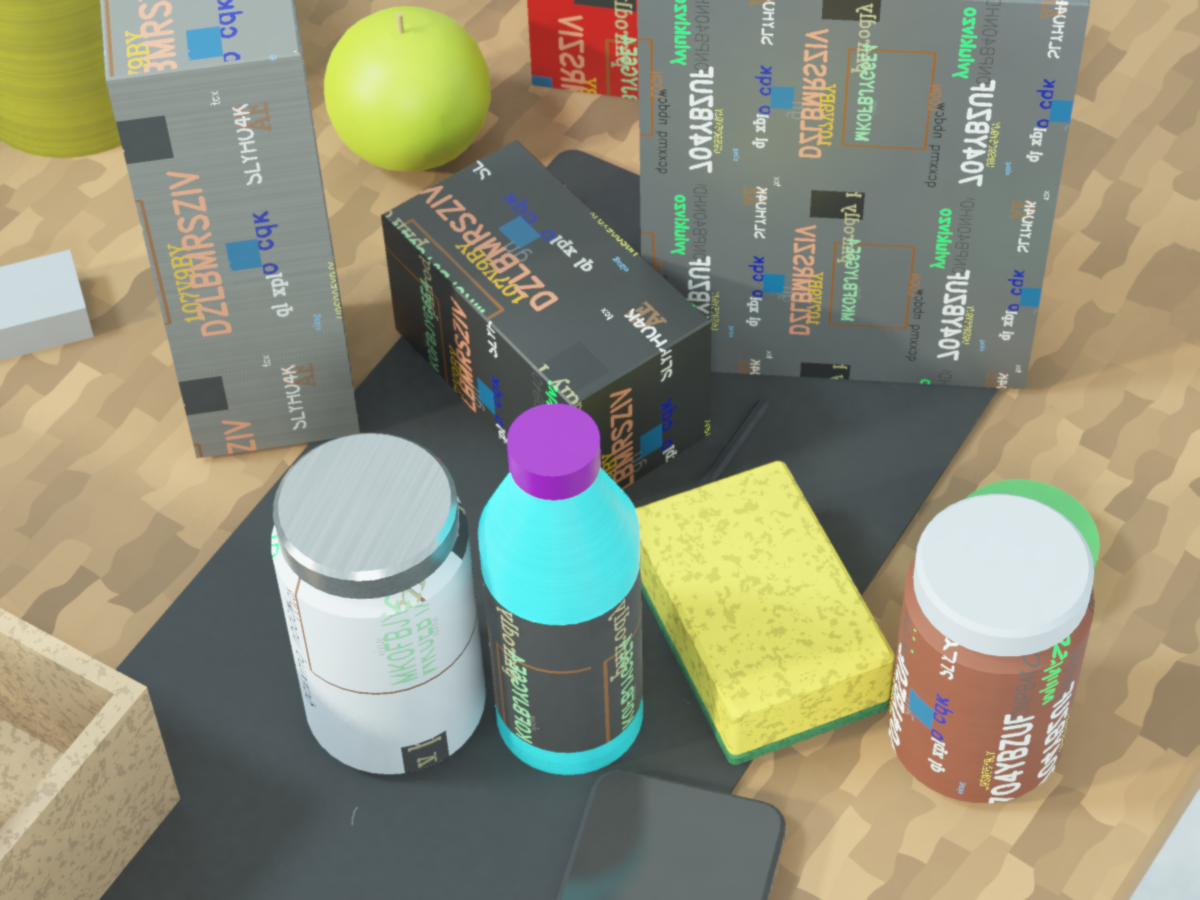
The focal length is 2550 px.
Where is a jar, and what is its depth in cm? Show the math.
Position in the image: (990, 647)
Endpoints: (899, 637), (1082, 660)
Span in the image = sqrt((1082 - 899)^2 + (660 - 637)^2) = 184 px
Physical span: about 6.2 cm
Depth = focal length * physical span / span in the image = 2550 * 6.2 / 184 = 85.9 cm
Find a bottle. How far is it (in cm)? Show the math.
Position in the image: (562, 597)
Endpoints: (484, 596), (640, 582)
Span in the image = sqrt((640 - 484)^2 + (596 - 582)^2) = 157 px
Physical span: about 5.3 cm
Depth = focal length * physical span / span in the image = 2550 * 5.3 / 157 = 86.1 cm
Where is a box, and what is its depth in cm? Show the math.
Position in the image: (233, 216)
Endpoints: (142, 231), (325, 202)
Span in the image = sqrt((325 - 142)^2 + (231 - 202)^2) = 185 px
Physical span: about 6.7 cm
Depth = focal length * physical span / span in the image = 2550 * 6.7 / 185 = 92.4 cm
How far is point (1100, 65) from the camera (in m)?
1.163
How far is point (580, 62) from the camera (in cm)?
114.5
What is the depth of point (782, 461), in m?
1.023
